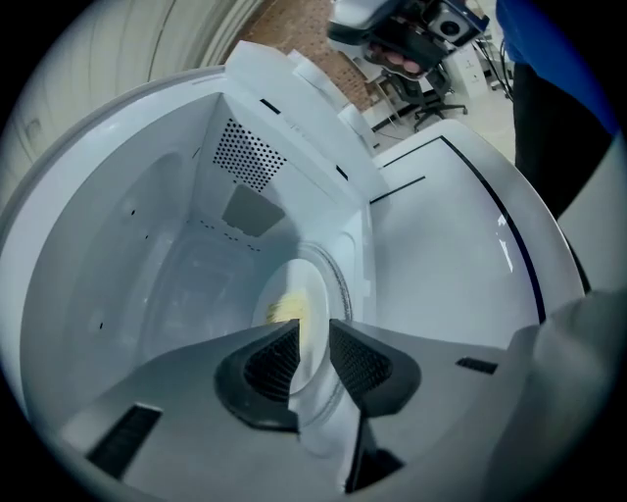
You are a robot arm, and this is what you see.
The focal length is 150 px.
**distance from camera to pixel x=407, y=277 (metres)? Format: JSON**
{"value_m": 0.137}

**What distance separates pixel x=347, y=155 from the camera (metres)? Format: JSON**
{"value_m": 0.145}

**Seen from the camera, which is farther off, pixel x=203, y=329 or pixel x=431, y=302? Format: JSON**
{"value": "pixel x=203, y=329"}

